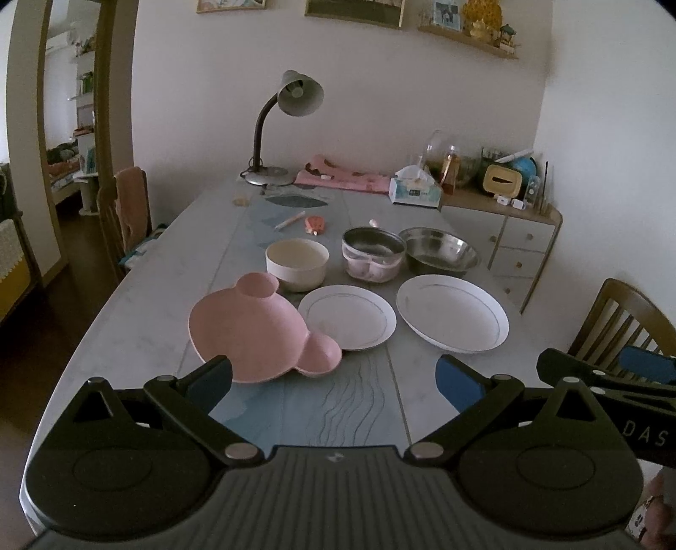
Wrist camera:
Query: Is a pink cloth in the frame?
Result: yep
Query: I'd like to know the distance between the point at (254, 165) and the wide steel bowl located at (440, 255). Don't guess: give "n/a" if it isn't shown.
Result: 74.6 cm
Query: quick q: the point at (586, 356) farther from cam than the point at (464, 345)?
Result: yep
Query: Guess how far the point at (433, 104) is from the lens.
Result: 115.1 cm
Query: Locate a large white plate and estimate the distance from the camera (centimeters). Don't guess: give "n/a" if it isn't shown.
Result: (452, 312), 55.7 cm
